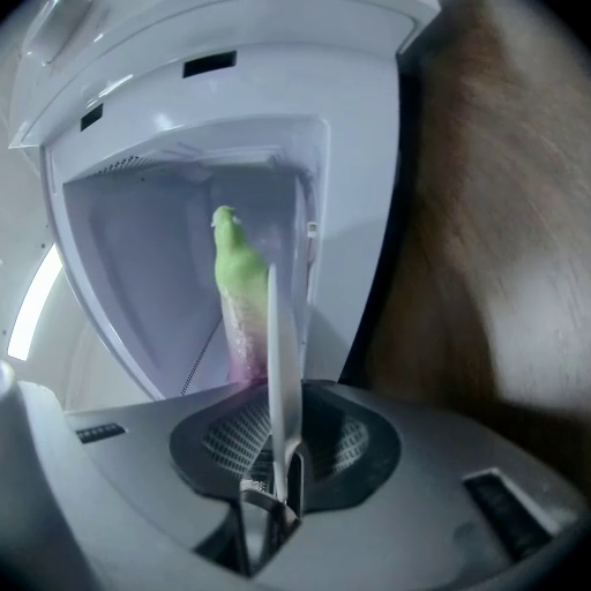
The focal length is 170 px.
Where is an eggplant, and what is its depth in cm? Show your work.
Pixel: (239, 301)
Edge pixels: (219, 297), (267, 294)
Apparent span = sqrt((267 - 219)**2 + (297 - 294)**2) = 48 px
True span ~ 2.9 cm
Distance from the camera = focal length * true span / apparent span = 170 * 2.9 / 48 = 10.3 cm
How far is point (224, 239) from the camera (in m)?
0.098
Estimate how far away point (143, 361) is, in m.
0.152
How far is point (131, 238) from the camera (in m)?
0.134
